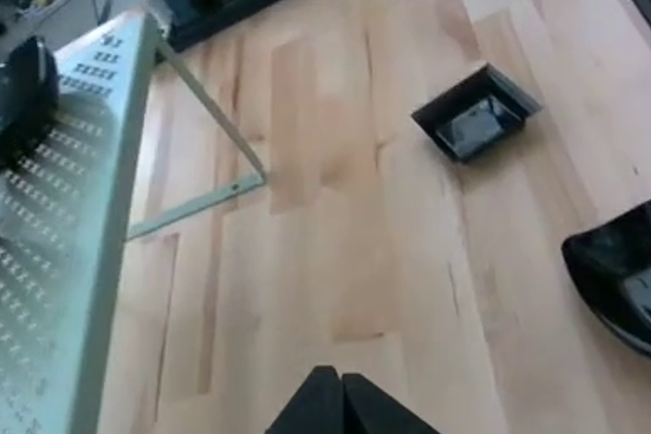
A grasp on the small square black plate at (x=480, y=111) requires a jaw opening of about 6.1 cm.
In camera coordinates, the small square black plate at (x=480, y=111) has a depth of 35.8 cm.
